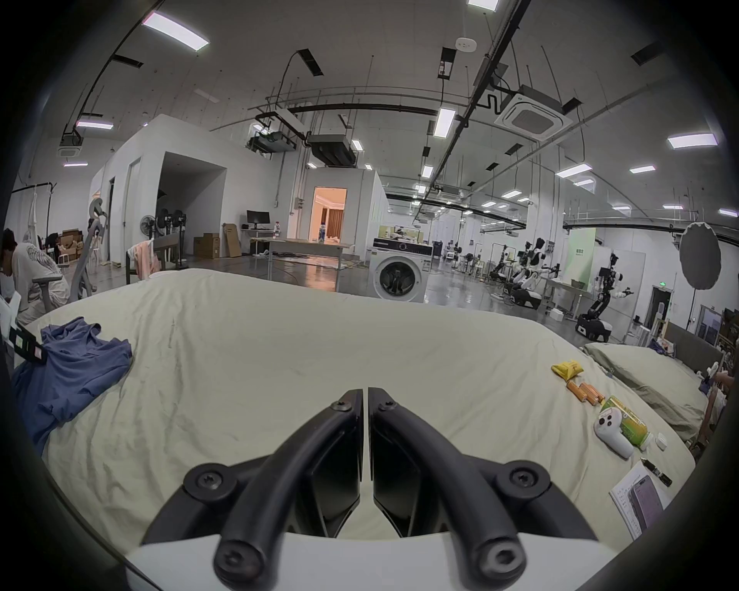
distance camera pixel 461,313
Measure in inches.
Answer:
Roughly 36.3 inches.
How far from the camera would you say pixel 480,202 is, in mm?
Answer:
Roughly 7419 millimetres.
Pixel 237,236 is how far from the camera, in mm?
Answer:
Pixel 237,236 sits about 5114 millimetres away.
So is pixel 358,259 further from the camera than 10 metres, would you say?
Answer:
No.
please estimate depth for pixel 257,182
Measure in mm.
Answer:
The depth is 5419 millimetres.
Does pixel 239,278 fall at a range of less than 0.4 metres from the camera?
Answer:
No.
